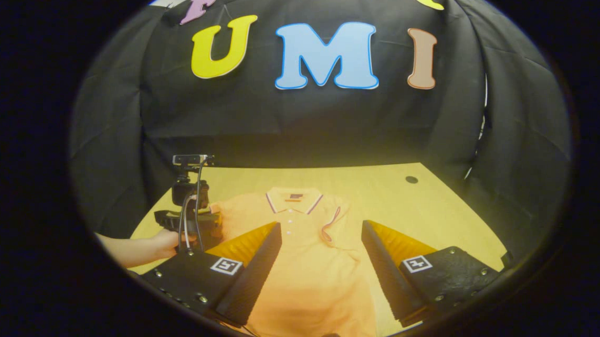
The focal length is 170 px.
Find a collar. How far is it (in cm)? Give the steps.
Position in the image: (288, 198)
Edges: (267, 200), (319, 201)
Apparent size = √((319 - 267)² + (201 - 200)²) = 52 px
Actual size ≈ 15.9 cm
Depth = focal length · actual size / apparent size = 170 · 15.9 / 52 = 52.0 cm
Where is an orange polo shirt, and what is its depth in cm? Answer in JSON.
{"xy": [314, 275], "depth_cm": 25.3}
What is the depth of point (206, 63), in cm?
43.1
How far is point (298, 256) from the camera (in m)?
0.303
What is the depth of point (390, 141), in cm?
65.7
